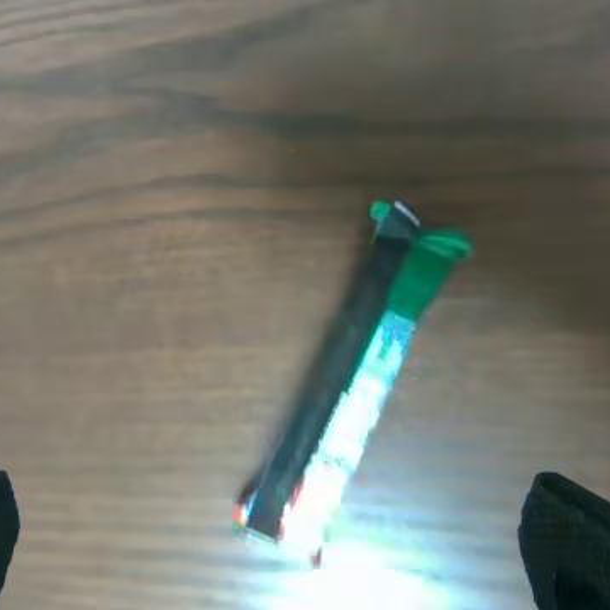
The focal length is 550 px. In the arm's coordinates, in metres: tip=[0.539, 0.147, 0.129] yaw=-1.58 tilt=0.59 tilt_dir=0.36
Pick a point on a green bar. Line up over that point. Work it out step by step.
Green bar: at (353, 377)
Spot straight below the gripper: (334, 419)
Gap right in the image ≈ 0.007 m
Gap up in the image ≈ 0.016 m
Image right, in the arm's axes = (cos(yaw), sin(yaw)) = (cos(-1.58), sin(-1.58)) = (-0.009, -1.000)
Image up, in the arm's axes = (-sin(yaw), cos(yaw)) = (1.000, -0.009)
Move = gap right · image right + gap up · image up = 0.007 · (-0.009, -1.000) + 0.016 · (1.000, -0.009) = (0.016, -0.007) m
New position = tip + move = (0.539, 0.147) + (0.016, -0.007) = (0.555, 0.140) m
Distance to move = √(0.016² + (-0.007)²) = 0.017 m
Lined up to begin with (within 0.02 m)? 0.017 < 0.02, so yes
